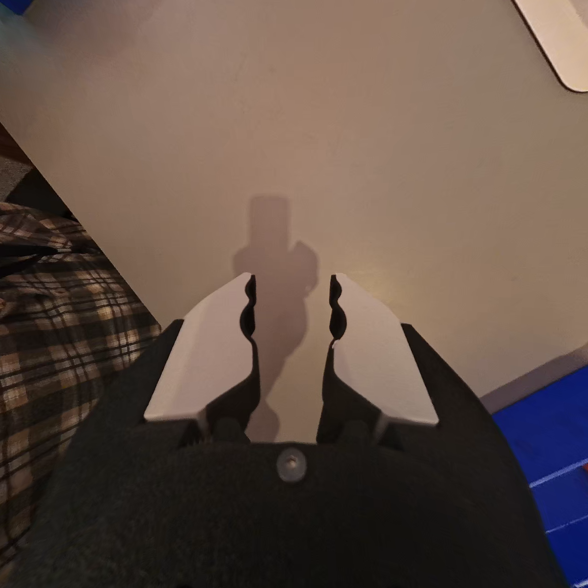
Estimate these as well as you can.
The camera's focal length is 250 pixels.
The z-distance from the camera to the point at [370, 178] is 29.8 centimeters.
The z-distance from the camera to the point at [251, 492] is 4.5 centimeters.
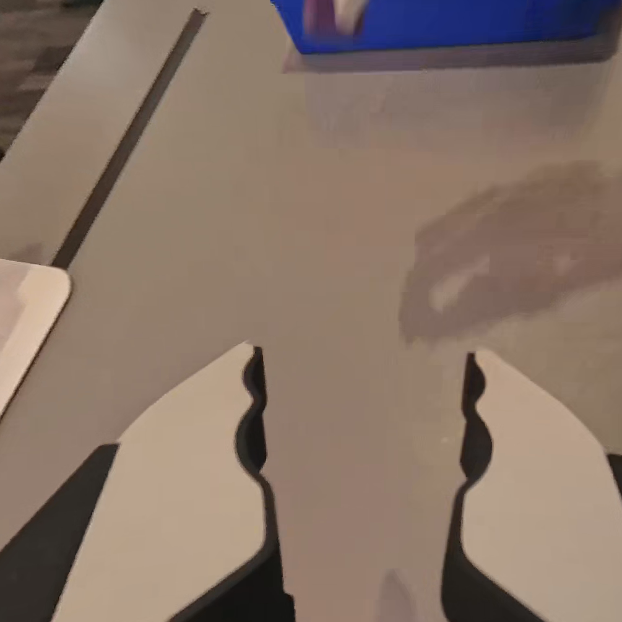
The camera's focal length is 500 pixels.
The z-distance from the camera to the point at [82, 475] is 8.5 centimeters.
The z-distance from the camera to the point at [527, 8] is 40.9 centimeters.
